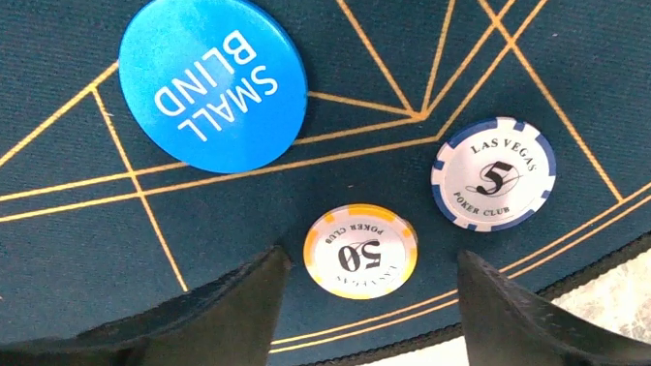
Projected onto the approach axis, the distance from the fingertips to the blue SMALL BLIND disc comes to 0.019 m.
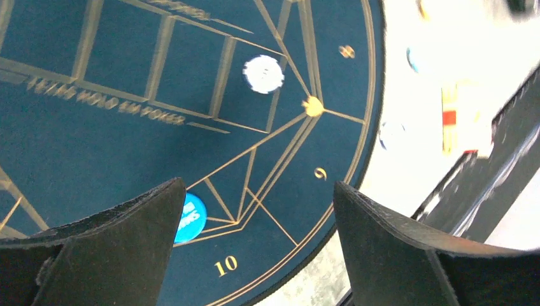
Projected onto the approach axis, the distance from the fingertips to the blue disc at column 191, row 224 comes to 0.039 m.
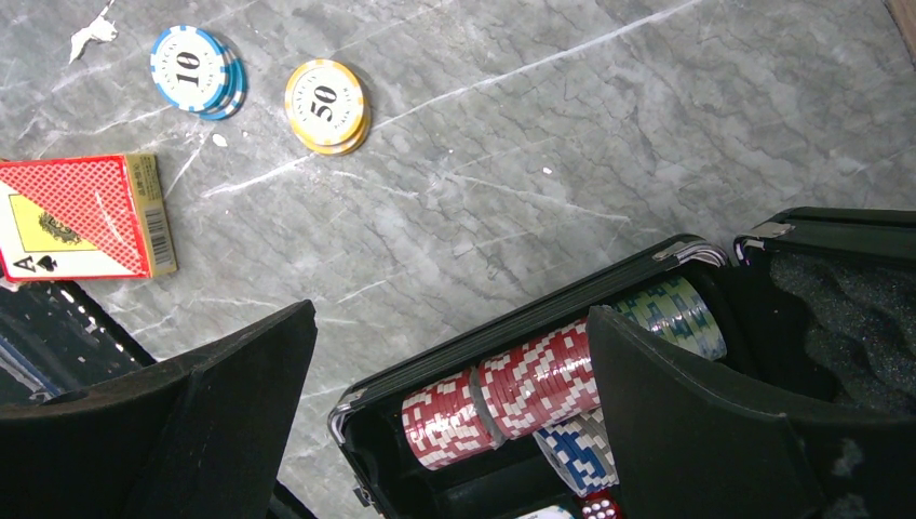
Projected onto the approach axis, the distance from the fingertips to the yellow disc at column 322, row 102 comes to 0.120 m.
